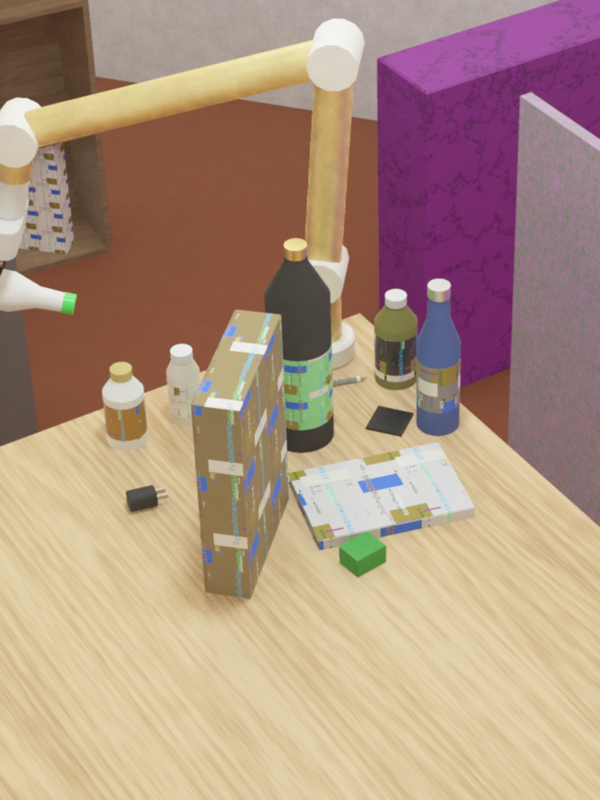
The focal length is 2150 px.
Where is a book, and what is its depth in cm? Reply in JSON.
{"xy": [380, 495], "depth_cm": 284.7}
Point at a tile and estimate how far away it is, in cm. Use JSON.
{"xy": [389, 421], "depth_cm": 299.5}
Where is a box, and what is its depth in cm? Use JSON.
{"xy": [241, 452], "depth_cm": 257.5}
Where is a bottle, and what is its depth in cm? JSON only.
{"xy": [182, 383], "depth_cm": 296.3}
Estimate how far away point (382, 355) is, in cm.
303.1
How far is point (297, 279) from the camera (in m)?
2.805
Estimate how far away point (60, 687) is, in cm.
260.2
